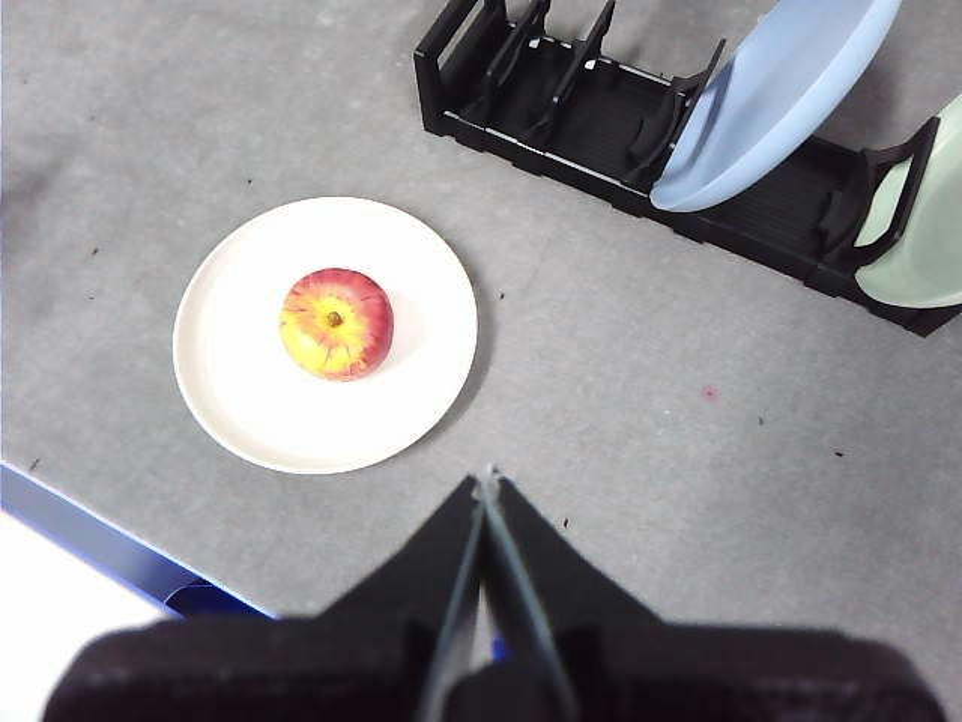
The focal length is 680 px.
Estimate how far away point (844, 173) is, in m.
0.515
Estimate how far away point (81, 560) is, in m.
0.426
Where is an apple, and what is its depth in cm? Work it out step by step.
Position in the image: (335, 315)
Edges: (280, 324), (393, 324)
Size in pixels = 393 − 280 = 113 px
Actual size ≈ 6.7 cm
Distance from the camera = focal length × actual size ÷ size in pixels = 680 × 6.7 ÷ 113 = 40.3 cm
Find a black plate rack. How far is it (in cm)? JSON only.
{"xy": [576, 116], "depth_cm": 53.7}
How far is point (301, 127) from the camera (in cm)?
53.9
